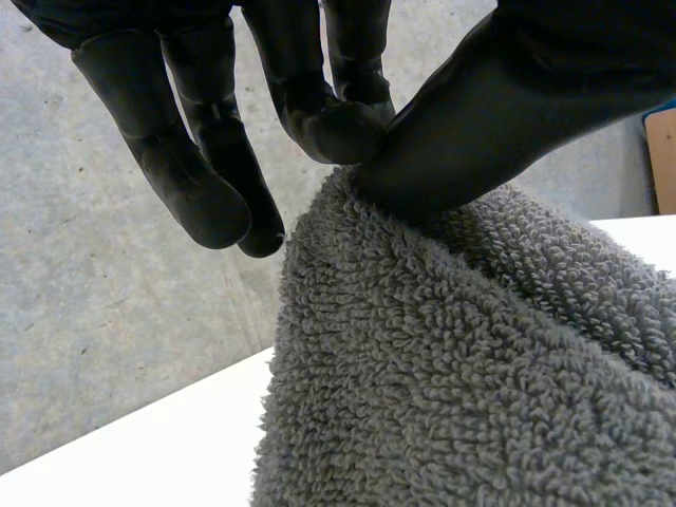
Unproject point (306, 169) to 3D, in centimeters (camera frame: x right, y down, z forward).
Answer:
(-5.2, -14.3, 67.6)

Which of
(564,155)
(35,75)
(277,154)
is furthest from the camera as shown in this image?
(564,155)

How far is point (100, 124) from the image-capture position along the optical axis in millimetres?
532

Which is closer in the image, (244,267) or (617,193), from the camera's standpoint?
(244,267)

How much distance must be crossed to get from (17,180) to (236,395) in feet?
1.208

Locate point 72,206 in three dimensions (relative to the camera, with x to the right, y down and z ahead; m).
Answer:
(-0.336, -0.064, 0.518)

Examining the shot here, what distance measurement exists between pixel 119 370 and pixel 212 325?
131 mm

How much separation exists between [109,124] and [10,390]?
0.348 metres

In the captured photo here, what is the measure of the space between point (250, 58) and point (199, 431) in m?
0.523

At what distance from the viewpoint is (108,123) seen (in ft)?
1.760

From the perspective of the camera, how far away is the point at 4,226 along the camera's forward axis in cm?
48.6

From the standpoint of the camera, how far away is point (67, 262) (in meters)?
0.516

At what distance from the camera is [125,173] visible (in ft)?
1.794

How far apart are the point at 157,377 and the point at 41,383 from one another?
13.2cm

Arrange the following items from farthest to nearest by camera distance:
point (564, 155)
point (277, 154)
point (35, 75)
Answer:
point (564, 155) > point (277, 154) > point (35, 75)

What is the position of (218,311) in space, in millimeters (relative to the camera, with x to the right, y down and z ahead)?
(-177, 79, 608)

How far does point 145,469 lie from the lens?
400mm

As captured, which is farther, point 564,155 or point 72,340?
point 564,155

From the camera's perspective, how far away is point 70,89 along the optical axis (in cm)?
51.5

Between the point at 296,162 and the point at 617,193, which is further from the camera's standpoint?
the point at 617,193

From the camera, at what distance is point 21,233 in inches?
19.43

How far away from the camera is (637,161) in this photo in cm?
116.2

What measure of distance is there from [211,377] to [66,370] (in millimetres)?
180
